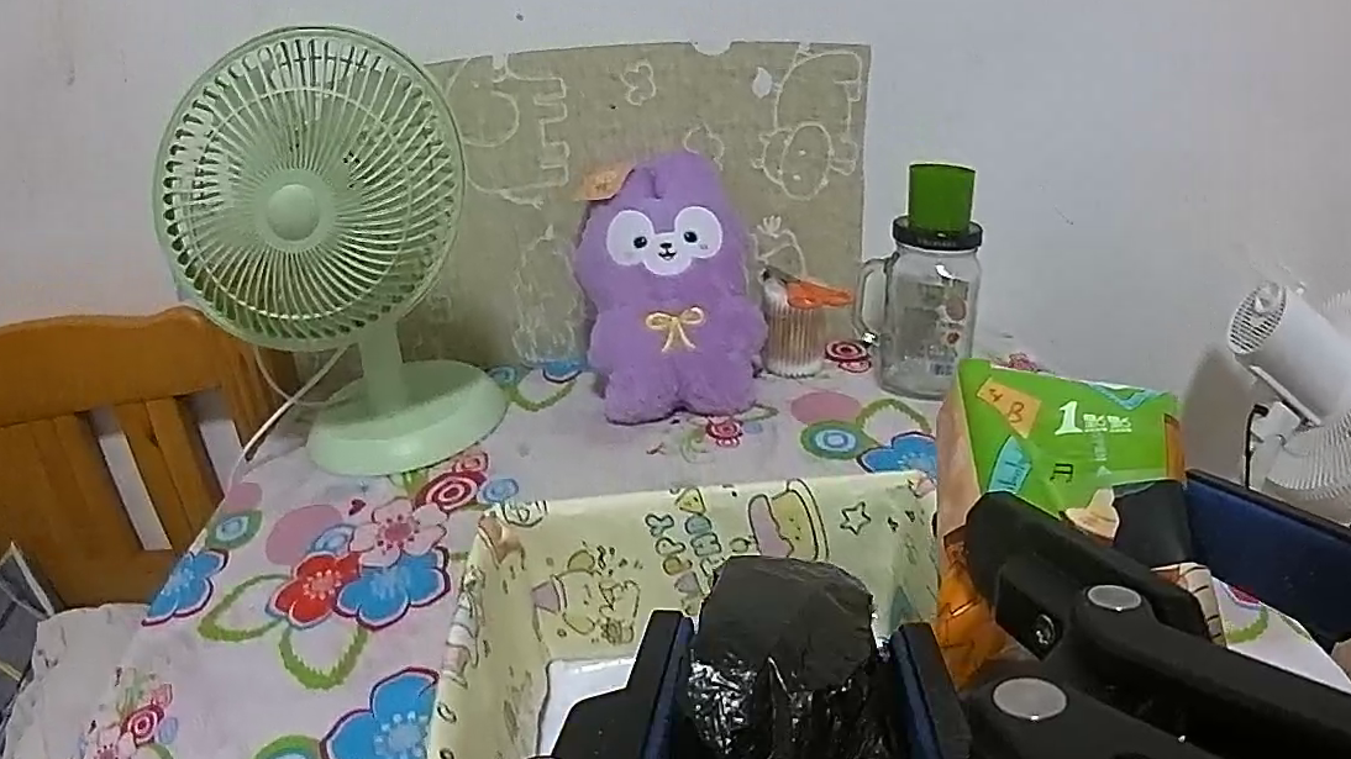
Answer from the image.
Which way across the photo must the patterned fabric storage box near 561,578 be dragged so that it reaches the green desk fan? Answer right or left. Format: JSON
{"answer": "left"}
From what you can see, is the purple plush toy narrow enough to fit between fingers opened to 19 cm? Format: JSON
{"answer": true}
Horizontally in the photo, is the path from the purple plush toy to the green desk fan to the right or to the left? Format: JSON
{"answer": "left"}
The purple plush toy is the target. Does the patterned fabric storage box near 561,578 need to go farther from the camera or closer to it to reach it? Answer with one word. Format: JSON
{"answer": "farther"}
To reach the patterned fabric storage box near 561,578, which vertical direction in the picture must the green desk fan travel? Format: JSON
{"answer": "down"}
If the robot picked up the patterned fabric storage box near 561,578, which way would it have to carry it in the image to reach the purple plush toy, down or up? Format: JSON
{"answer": "up"}
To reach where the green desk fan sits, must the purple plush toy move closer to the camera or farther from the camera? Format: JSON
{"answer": "closer"}
